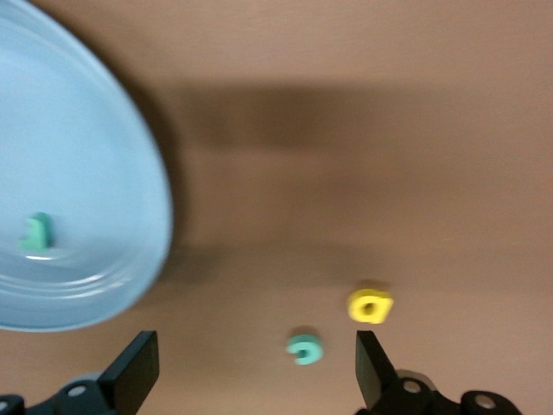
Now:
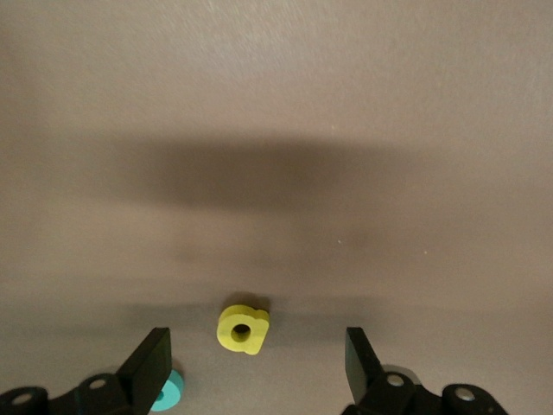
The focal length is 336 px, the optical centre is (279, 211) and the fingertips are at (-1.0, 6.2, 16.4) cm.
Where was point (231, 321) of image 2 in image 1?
[361, 301]
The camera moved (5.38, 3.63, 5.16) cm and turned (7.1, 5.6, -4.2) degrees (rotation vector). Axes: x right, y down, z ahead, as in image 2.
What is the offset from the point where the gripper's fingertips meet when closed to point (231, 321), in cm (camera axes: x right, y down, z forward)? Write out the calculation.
In image 1: (361, 301)
Lens distortion: small
Corrected for the turn = (361, 301) rotated by (-7.1, -5.6, 4.2) degrees = (321, 350)
Shift in x = 321 - 231 = 90 px
Pixels from centre = 321 - 279 = 42 px
Depth = (focal length * move right - pixels from centre * move ahead) / shift = (336 * 5.38 - 42 * 5.16) / 90 = (1807.68 - 216.72) / 90 = 1590.96 / 90 = 17.7 cm
Right of the camera = (x - centre x) * depth / focal length = (231 - 279) * 17.7 / 336 = -2.5 cm
Down from the camera = (y - centre y) * depth / focal length = (321 - 211) * 17.7 / 336 = 5.8 cm
Offset = (right, down, depth) - fingertips = (-2.5, 5.8, 17.7) - (-1.0, 6.2, 16.4) = (-1.5, -0.4, 1.3) cm
If I closed now, would that point be between the fingertips? maybe
